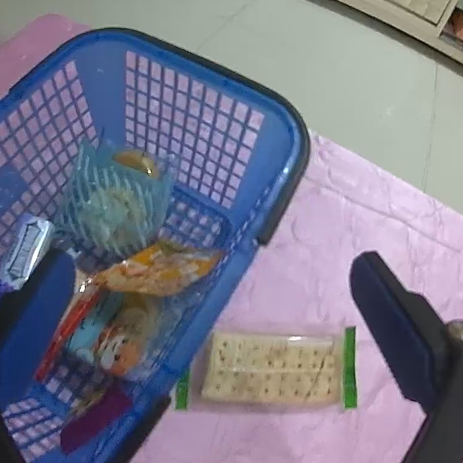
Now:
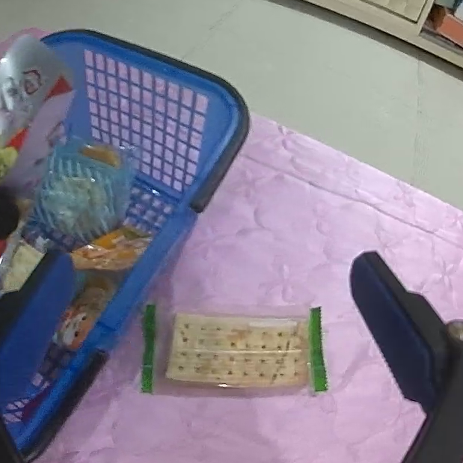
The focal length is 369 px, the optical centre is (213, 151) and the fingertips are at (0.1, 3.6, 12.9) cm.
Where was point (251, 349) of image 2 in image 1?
[287, 368]
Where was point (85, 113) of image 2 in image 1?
[120, 116]
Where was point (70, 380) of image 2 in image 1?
[128, 422]
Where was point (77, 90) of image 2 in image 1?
[114, 92]
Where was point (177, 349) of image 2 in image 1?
[214, 367]
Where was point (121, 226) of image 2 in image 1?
[157, 239]
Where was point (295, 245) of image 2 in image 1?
[330, 261]
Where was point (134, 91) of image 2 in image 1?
[180, 98]
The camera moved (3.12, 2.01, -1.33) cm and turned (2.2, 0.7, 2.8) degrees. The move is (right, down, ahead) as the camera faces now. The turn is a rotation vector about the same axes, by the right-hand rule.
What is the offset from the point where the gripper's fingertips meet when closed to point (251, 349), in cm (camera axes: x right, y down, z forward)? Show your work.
Same point in image 1: (287, 368)
Lens distortion: too large to triangulate
Depth by eye ≈ 23.6 cm
Right of the camera ≈ 2.7 cm
Down from the camera ≈ 14.2 cm
Offset = (right, down, depth) - fingertips = (2.7, 14.2, 23.6) - (0.1, 3.6, 12.9) = (2.6, 10.6, 10.7) cm
Would closing now pinch that exact spot? no
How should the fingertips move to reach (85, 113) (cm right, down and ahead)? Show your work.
Same point in image 1: (120, 116)
Lens distortion: too large to triangulate
Depth by eye ≈ 30.9 cm
Right of the camera ≈ -11.2 cm
Down from the camera ≈ -3.3 cm
Offset = (right, down, depth) - fingertips = (-11.2, -3.3, 30.9) - (0.1, 3.6, 12.9) = (-11.3, -6.9, 18.0) cm
Would closing now pinch that exact spot? no
